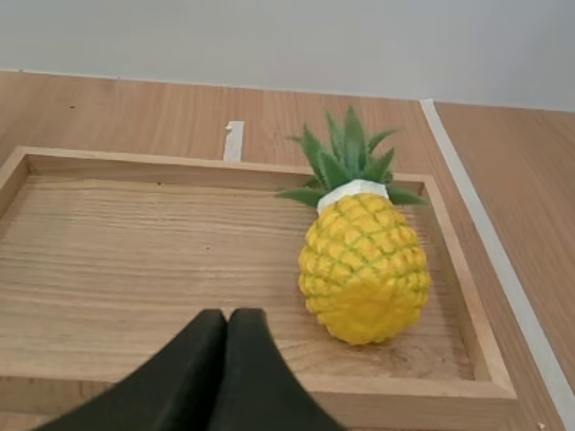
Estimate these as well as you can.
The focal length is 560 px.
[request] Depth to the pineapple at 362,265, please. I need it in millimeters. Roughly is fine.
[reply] about 228 millimetres
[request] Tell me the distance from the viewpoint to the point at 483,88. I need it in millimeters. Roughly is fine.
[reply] about 485 millimetres
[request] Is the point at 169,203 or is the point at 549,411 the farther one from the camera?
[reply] the point at 169,203
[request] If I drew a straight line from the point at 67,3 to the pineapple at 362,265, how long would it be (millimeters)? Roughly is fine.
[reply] about 344 millimetres
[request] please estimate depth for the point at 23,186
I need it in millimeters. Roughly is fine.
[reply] about 334 millimetres
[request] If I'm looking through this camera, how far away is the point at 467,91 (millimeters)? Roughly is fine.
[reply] about 487 millimetres
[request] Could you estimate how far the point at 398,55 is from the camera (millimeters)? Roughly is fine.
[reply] about 464 millimetres
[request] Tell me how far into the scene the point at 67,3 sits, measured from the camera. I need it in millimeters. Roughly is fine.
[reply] about 432 millimetres
